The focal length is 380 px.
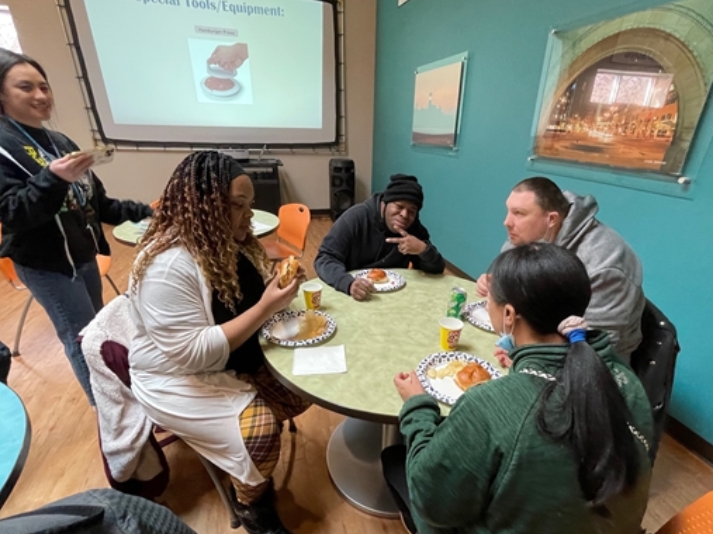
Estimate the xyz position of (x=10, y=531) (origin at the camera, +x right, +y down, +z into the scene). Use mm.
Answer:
(-308, 239, 346)

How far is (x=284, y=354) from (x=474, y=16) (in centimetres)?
327

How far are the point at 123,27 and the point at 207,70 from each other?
34.3 inches

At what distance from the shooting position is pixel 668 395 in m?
1.03

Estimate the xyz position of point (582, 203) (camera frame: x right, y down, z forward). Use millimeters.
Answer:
(835, -232, 1348)

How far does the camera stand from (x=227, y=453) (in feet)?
3.79

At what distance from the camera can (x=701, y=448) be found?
1601 millimetres

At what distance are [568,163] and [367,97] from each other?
3.83m

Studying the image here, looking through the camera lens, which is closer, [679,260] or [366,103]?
[679,260]

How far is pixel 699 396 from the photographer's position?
161 centimetres

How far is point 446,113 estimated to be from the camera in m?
3.58

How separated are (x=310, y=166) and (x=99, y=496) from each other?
17.9 feet

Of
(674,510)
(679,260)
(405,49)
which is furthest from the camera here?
(405,49)

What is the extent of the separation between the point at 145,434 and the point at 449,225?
122 inches

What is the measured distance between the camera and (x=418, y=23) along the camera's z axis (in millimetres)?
4051

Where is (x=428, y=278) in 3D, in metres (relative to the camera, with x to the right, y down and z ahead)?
(0.33, 0.06, 1.69)

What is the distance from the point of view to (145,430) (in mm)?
1271

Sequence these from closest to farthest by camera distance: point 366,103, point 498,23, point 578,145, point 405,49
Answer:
1. point 578,145
2. point 498,23
3. point 405,49
4. point 366,103

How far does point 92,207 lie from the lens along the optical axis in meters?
1.75

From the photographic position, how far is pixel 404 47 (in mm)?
4414

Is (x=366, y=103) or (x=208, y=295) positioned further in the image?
(x=366, y=103)

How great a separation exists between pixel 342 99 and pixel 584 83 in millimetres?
3775

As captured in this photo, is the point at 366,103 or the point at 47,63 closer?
the point at 47,63
